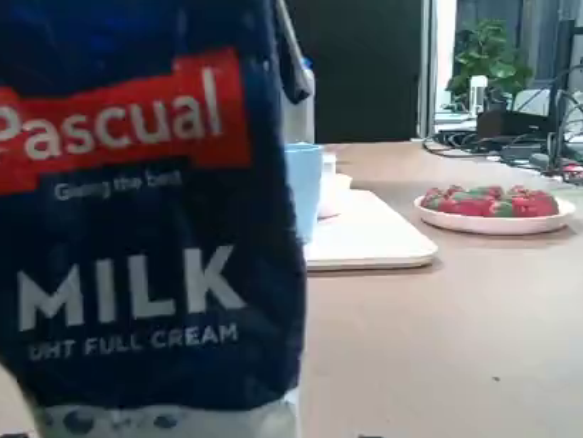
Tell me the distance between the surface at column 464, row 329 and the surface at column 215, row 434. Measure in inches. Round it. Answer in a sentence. The 3D distance between the surface at column 464, row 329 and the surface at column 215, row 434 comes to 13 inches.
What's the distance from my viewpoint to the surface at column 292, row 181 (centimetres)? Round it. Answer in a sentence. The depth of the surface at column 292, row 181 is 59 centimetres.
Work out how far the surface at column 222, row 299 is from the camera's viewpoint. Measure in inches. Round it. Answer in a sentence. The depth of the surface at column 222, row 299 is 4 inches.
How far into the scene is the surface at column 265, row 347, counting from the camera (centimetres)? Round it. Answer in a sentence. The surface at column 265, row 347 has a depth from the camera of 10 centimetres.
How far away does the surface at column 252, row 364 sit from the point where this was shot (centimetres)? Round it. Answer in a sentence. The distance from the camera to the surface at column 252, row 364 is 10 centimetres.
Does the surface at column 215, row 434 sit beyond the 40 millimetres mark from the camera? Yes
